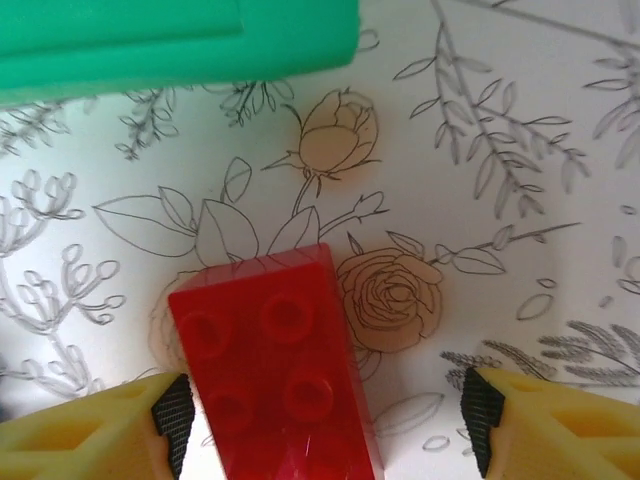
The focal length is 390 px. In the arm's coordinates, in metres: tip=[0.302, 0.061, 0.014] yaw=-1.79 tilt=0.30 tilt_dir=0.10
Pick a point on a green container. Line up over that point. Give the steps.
Green container: at (63, 47)
Where the gripper would land: (327, 388)
Gap right in the picture ≈ -0.034 m
Gap up in the picture ≈ 0.069 m
Picture right, in the arm's axes = (cos(yaw), sin(yaw)) = (cos(-1.79), sin(-1.79)) = (-0.217, -0.976)
Picture up, in the arm's axes = (-sin(yaw), cos(yaw)) = (0.976, -0.217)
Move = gap right · picture right + gap up · picture up = -0.034 · (-0.217, -0.976) + 0.069 · (0.976, -0.217) = (0.075, 0.018) m
Target = tip + move = (0.302, 0.061) + (0.075, 0.018) = (0.377, 0.079) m
Length of the move = √(0.075² + 0.018²) = 0.077 m
Lined up before the move (within 0.02 m)? 0.077 ≥ 0.02, so no
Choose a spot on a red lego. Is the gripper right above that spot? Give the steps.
Red lego: at (261, 322)
Where the gripper would land: (327, 388)
Gap right in the picture ≈ -0.011 m
Gap up in the picture ≈ 0.023 m
Picture right, in the arm's axes = (cos(yaw), sin(yaw)) = (cos(-1.79), sin(-1.79)) = (-0.217, -0.976)
Picture up, in the arm's axes = (-sin(yaw), cos(yaw)) = (0.976, -0.217)
Move = gap right · picture right + gap up · picture up = -0.011 · (-0.217, -0.976) + 0.023 · (0.976, -0.217) = (0.025, 0.006) m
Target = tip + move = (0.302, 0.061) + (0.025, 0.006) = (0.327, 0.067) m
Length of the move = √(0.025² + 0.006²) = 0.026 m
Lined up (within 0.02 m)? 0.026 ≥ 0.02, so no
